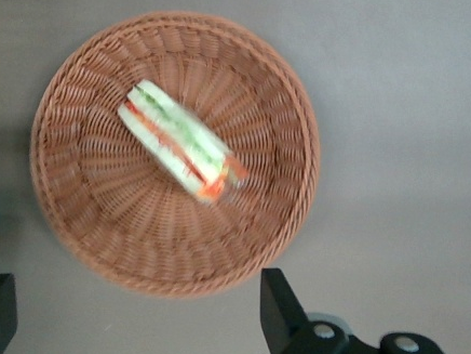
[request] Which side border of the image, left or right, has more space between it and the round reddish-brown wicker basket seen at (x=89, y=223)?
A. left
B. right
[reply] B
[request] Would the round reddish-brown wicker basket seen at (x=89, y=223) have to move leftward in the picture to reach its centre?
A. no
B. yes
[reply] A
